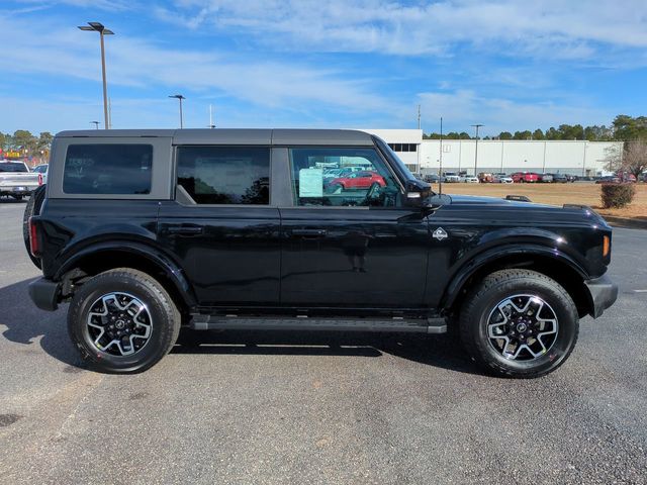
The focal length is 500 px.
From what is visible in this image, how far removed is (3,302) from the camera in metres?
5.85

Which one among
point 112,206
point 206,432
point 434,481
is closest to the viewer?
point 434,481

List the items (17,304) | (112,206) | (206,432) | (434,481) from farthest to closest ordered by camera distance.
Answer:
(17,304)
(112,206)
(206,432)
(434,481)

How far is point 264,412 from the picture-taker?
130 inches

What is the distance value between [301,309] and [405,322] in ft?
2.70

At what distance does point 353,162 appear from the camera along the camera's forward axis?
3.94 metres

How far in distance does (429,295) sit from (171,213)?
209cm

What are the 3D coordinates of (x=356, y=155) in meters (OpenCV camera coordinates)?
(0.26, -0.69, 3.91)

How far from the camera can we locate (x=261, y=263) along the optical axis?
383 centimetres

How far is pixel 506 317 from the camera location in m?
3.78

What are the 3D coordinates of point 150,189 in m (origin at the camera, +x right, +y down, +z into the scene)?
(-1.36, -0.42, 3.90)

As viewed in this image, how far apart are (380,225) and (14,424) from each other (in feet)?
9.09

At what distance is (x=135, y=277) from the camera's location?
383cm

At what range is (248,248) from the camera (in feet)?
12.5

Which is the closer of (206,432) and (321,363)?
(206,432)

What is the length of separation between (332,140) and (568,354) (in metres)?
2.45

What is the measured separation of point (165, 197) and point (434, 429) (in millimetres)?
2569

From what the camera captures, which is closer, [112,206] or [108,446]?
[108,446]

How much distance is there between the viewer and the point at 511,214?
3.80 meters

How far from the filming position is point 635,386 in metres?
3.68

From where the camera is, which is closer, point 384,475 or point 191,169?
point 384,475

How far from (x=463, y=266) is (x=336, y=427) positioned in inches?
61.0

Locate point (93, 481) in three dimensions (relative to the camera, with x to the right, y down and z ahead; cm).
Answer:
(-119, 123, 256)
